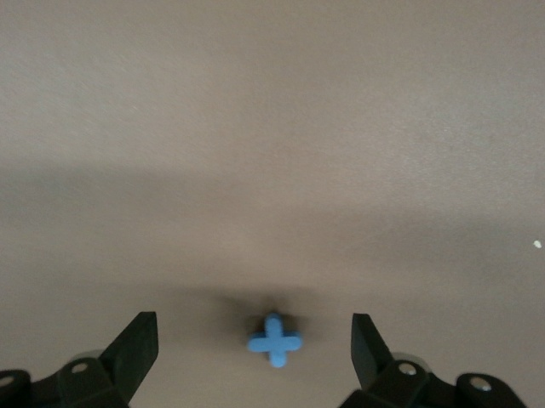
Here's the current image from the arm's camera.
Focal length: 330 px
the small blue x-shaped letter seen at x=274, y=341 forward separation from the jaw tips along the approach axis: 1.9 cm
